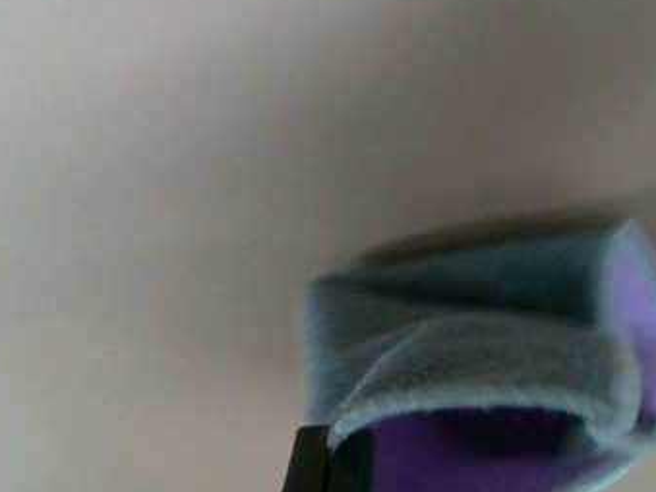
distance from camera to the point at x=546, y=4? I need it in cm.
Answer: 21.4
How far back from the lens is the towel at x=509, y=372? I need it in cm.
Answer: 18.4
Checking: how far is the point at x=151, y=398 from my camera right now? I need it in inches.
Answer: 15.7
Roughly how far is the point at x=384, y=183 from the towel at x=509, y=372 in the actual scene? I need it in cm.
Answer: 10.6
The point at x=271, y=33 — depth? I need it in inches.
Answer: 9.7
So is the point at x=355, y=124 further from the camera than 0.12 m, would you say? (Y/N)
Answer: Y.
